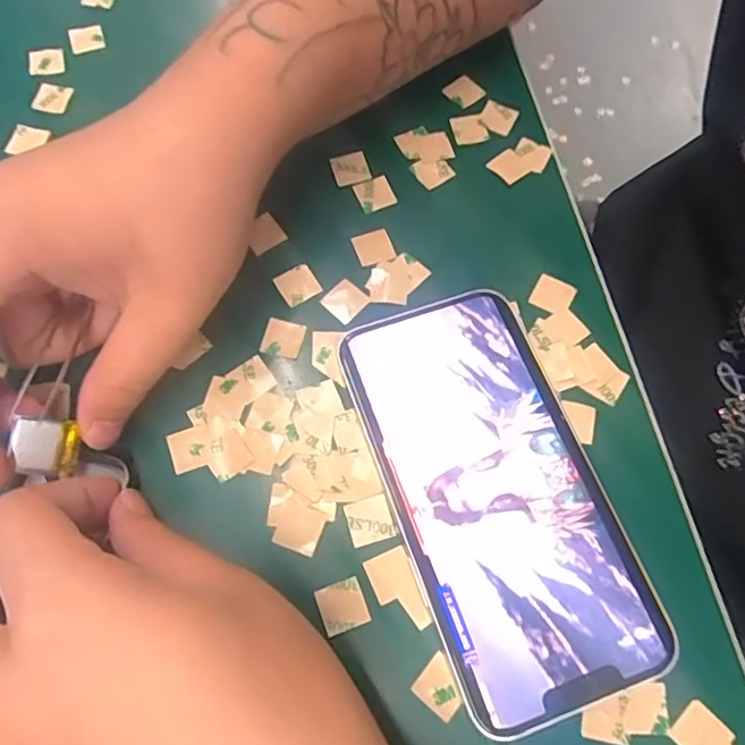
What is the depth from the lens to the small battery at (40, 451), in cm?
20.6
